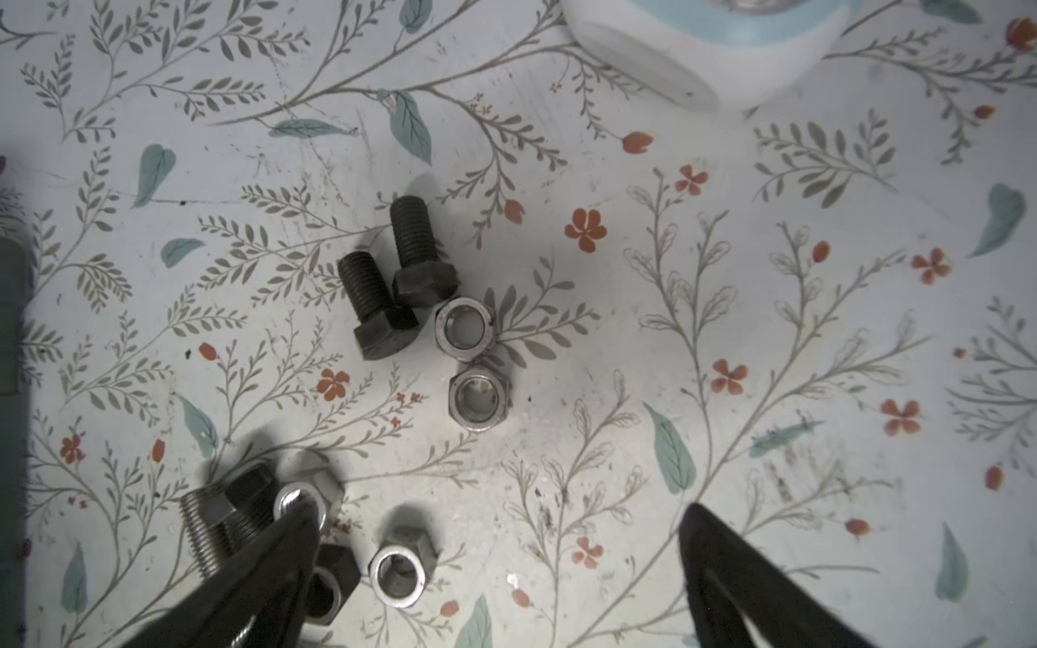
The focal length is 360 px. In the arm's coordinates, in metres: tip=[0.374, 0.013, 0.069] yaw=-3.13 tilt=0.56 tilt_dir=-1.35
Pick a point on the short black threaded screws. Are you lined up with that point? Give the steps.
Short black threaded screws: at (393, 292)
Where the gripper would land: (514, 455)
Gap right in the image ≈ -0.047 m
Gap up in the image ≈ 0.064 m
Image right, in the arm's axes = (cos(yaw), sin(yaw)) = (cos(-3.13), sin(-3.13)) = (-1.000, -0.012)
Image up, in the arm's axes = (-sin(yaw), cos(yaw)) = (0.012, -1.000)
Move = gap right × image right + gap up × image up = -0.047 × (-1.000, -0.012) + 0.064 × (0.012, -1.000) = (0.048, -0.063) m
Target = tip + move = (0.374, 0.013) + (0.048, -0.063) = (0.422, -0.050) m
Length of the move = √(0.048² + (-0.063)²) = 0.079 m
Lined up (within 0.02 m)? 0.079 ≥ 0.02, so no
